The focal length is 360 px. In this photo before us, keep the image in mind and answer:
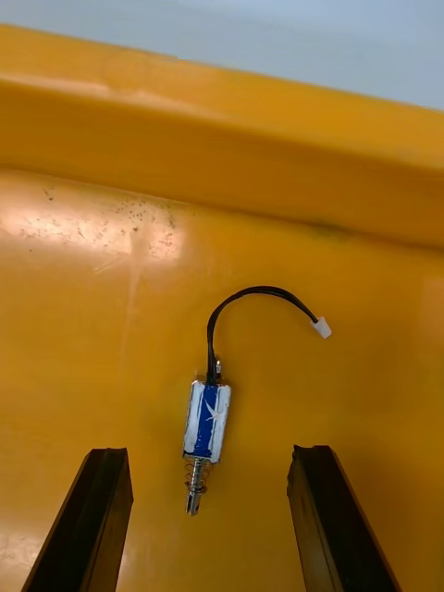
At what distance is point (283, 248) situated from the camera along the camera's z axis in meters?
0.154

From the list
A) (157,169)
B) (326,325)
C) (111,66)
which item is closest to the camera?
(111,66)

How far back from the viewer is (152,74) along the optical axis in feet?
0.285

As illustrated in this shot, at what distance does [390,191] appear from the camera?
10.6 cm

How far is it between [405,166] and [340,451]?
0.117m

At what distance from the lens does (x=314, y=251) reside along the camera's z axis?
15.4cm

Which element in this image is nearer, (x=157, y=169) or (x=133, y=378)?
(x=157, y=169)

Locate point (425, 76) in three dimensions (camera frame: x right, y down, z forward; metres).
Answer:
(0.094, -0.093, 0.158)

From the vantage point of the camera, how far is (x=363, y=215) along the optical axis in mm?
131

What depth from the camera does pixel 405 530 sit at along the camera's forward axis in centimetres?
15.1

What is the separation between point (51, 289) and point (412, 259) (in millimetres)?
153

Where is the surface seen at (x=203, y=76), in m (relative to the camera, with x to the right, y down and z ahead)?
(-0.002, -0.051, 0.087)

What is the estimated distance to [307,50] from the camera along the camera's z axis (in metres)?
0.158

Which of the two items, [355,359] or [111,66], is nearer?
[111,66]

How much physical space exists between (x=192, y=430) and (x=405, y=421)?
0.090 metres

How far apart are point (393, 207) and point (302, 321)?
57mm

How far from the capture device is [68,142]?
11.5cm

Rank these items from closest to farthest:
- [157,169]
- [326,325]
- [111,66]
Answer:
[111,66] < [157,169] < [326,325]

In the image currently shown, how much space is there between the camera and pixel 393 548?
151 millimetres

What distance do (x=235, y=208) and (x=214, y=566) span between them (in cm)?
14.9

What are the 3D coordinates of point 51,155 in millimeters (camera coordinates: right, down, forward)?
(-58, -47, 129)

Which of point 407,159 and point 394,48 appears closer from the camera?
point 407,159

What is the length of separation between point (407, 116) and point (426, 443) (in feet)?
0.437
